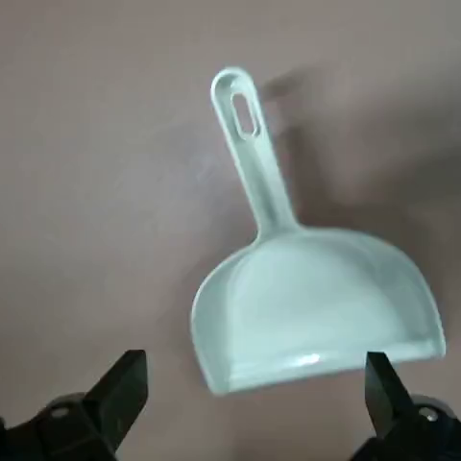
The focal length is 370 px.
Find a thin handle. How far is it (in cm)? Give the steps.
Pixel: (252, 149)
Edges: (225, 69), (279, 230)
Apparent size = sqrt((279 - 225)^2 + (230 - 69)^2) = 170 px
Real size ≈ 14.6 cm
Distance = focal length * real size / apparent size = 370 * 14.6 / 170 = 31.8 cm
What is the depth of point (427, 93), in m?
0.325
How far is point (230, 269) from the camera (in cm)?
38.3
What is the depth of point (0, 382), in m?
0.451
